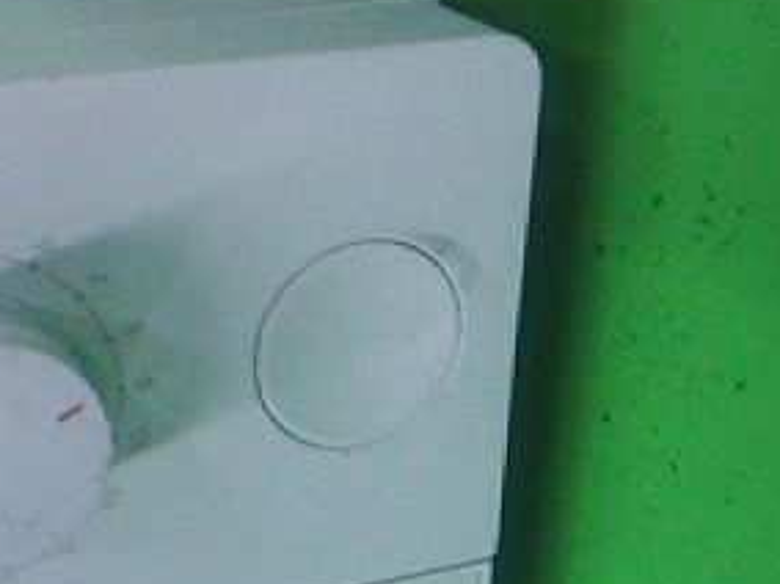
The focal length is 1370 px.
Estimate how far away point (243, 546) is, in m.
0.22
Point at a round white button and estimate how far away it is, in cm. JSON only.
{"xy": [362, 334], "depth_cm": 20.5}
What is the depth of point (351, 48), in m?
0.19
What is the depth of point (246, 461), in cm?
21.0
